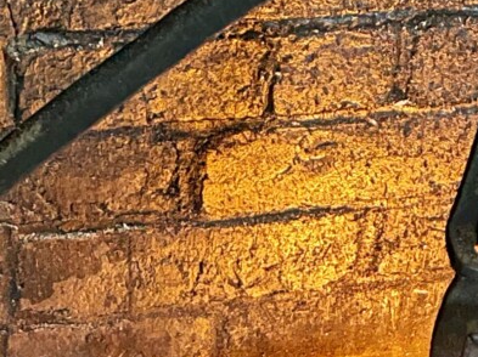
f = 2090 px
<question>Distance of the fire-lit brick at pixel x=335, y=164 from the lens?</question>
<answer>4.0 ft</answer>
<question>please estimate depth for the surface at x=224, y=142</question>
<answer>3.9 ft</answer>
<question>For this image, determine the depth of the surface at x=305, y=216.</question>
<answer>4.1 ft</answer>
